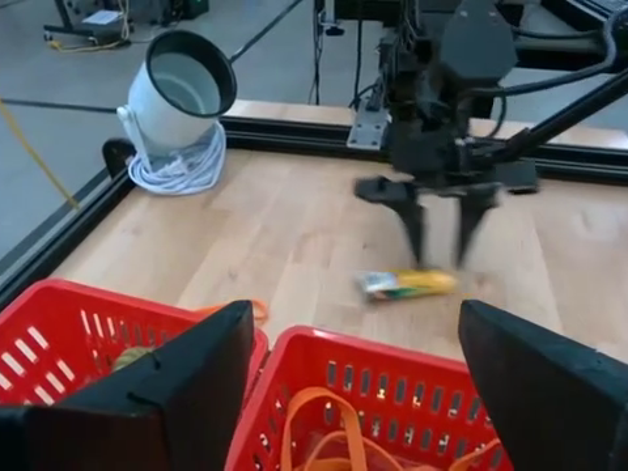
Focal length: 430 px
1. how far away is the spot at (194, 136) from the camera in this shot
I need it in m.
I'd estimate 0.54 m.
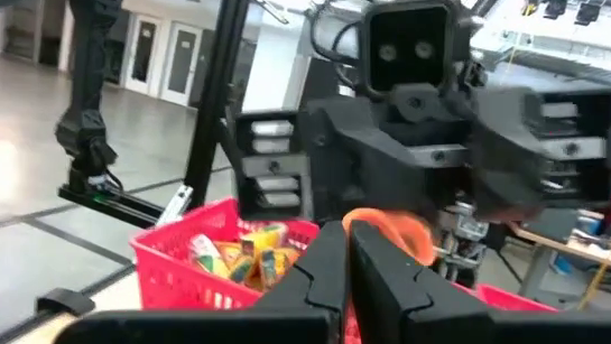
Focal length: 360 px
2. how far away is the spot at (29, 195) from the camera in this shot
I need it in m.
I'd estimate 2.44 m.
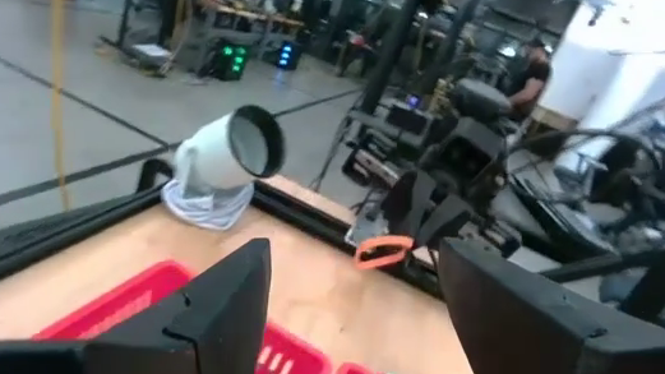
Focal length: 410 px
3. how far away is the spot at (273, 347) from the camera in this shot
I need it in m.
I'd estimate 0.23 m.
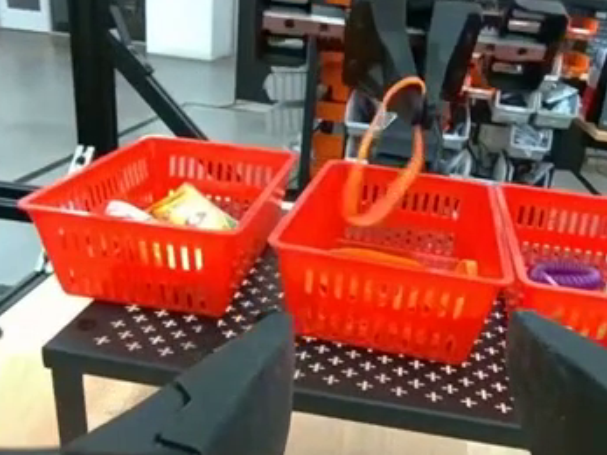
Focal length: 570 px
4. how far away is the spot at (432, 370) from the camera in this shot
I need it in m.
I'd estimate 0.27 m.
